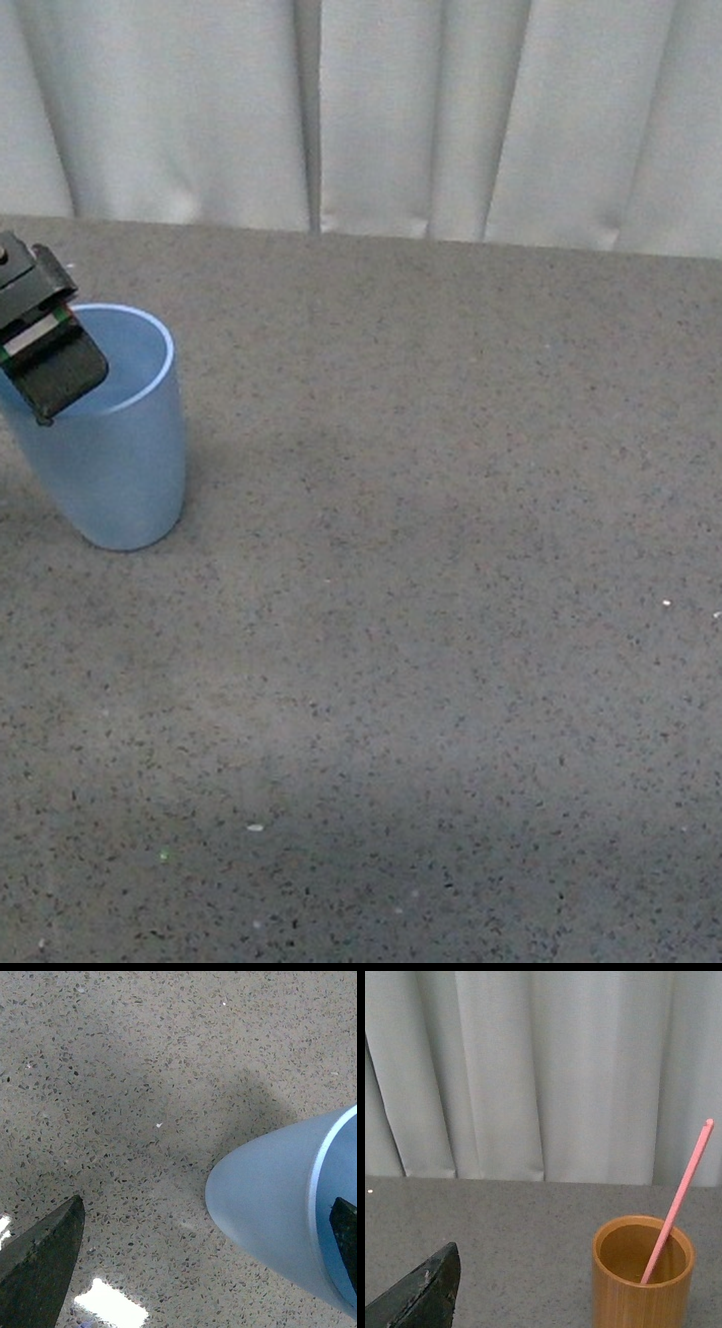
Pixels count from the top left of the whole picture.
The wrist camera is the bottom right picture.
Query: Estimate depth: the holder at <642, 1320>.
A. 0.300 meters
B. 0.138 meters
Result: A. 0.300 meters
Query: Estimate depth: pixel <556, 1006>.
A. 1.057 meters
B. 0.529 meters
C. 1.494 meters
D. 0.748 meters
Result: B. 0.529 meters
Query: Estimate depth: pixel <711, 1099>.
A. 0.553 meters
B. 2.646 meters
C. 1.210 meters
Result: A. 0.553 meters
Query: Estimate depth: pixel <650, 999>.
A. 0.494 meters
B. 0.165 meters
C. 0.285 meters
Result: A. 0.494 meters
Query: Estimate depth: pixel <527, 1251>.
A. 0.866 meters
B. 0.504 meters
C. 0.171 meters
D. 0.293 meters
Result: B. 0.504 meters
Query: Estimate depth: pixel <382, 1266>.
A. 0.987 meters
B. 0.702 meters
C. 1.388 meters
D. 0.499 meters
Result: D. 0.499 meters
